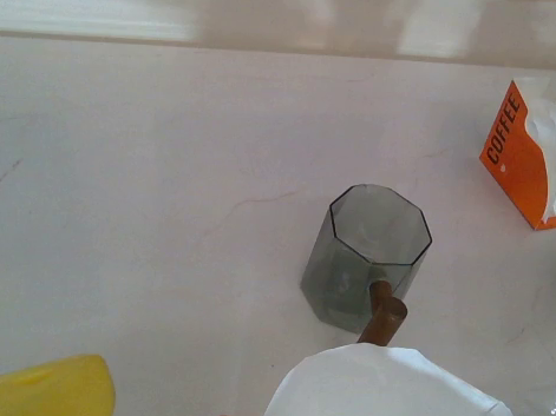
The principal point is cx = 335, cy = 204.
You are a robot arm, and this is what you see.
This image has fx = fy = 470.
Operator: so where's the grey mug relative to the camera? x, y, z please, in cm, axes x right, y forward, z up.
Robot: (2.3, 36.2, -3.8)
